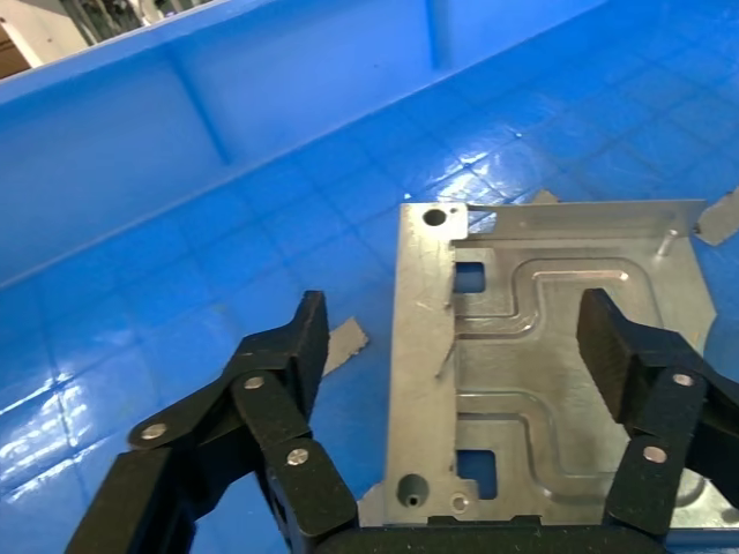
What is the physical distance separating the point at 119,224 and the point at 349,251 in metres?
0.134

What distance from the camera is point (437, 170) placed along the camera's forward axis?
0.285m

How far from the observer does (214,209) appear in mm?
295

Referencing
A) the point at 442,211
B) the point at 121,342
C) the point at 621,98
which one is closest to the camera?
the point at 442,211

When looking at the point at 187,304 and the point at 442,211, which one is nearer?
the point at 442,211

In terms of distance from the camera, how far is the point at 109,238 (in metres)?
0.295

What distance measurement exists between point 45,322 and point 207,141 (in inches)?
4.87

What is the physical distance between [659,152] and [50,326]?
1.097ft

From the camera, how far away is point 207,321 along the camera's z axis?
0.820ft

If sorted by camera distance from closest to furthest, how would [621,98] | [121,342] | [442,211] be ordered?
1. [442,211]
2. [121,342]
3. [621,98]

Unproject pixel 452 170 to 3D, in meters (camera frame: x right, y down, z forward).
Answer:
(0.047, -0.061, 0.283)

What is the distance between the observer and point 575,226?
0.226 metres

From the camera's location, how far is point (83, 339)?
256 millimetres

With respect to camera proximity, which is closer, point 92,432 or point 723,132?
point 92,432

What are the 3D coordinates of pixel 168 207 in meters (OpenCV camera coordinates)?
(-0.114, -0.040, 0.300)

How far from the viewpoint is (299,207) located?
28.6 centimetres

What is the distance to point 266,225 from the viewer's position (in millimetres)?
281

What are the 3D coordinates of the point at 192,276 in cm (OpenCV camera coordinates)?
(-9.0, 0.0, 26.8)

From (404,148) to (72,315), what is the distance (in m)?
0.199

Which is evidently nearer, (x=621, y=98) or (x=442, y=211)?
(x=442, y=211)

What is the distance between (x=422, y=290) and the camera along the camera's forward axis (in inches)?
7.48

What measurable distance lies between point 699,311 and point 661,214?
47 millimetres

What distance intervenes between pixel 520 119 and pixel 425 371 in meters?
0.196
